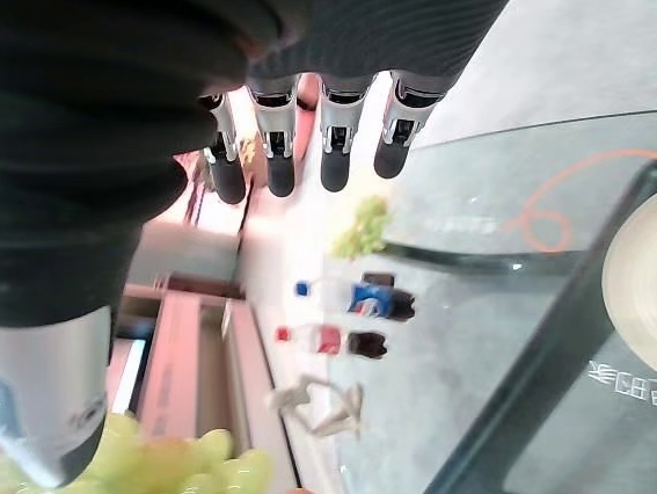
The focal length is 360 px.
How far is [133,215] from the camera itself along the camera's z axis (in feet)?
0.188

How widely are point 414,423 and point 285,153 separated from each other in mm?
622

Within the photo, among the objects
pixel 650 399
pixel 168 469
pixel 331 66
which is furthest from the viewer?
pixel 650 399

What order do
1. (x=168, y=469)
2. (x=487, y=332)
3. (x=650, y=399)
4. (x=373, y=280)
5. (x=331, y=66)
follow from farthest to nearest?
1. (x=373, y=280)
2. (x=487, y=332)
3. (x=650, y=399)
4. (x=168, y=469)
5. (x=331, y=66)

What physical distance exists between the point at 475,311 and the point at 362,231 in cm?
35.3

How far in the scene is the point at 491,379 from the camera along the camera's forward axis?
52.6cm

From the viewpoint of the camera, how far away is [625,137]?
44.9 cm

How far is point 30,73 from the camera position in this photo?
0.041 meters

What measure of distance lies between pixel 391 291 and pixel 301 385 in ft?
0.931

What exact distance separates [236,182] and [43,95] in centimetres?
14.1

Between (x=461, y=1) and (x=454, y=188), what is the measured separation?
2.100 ft

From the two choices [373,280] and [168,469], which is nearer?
[168,469]

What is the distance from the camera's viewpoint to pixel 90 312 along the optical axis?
0.192ft

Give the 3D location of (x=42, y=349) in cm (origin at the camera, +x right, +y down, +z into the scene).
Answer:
(-4.5, 1.6, 5.5)

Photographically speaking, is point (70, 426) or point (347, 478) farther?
point (347, 478)

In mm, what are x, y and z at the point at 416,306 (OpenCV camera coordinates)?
(167, 115, 700)

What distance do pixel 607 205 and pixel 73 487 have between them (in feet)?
1.776

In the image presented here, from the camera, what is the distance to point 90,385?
6.4 centimetres

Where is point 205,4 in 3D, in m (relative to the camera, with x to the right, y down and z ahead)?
(-0.017, -0.033, 0.051)

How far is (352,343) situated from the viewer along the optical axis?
2.305ft

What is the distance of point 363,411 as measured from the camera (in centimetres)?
78.8

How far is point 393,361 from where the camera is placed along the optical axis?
733 mm
